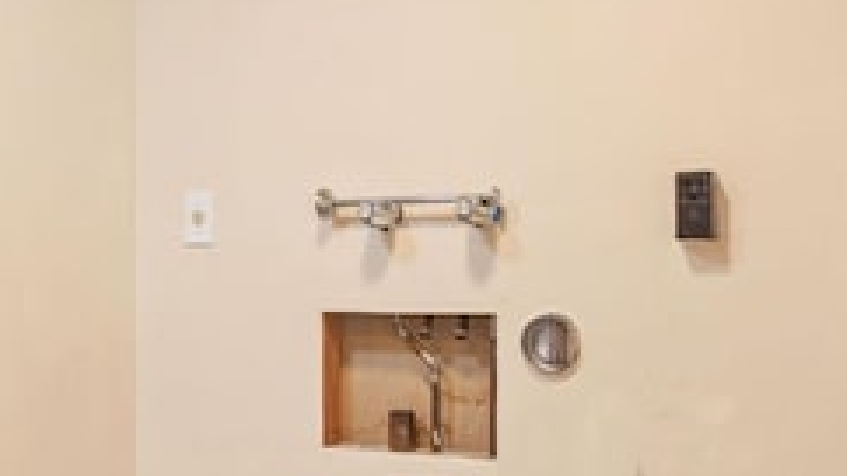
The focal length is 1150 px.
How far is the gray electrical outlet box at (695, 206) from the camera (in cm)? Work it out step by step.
Edges: (697, 169), (698, 242)
Actual size ≈ 13.2 cm
Size in the image = √((698 - 697)² + (242 - 169)²) = 73 px
Distance = focal length · actual size / size in the image = 1150 · 13.2 / 73 = 207.9 cm
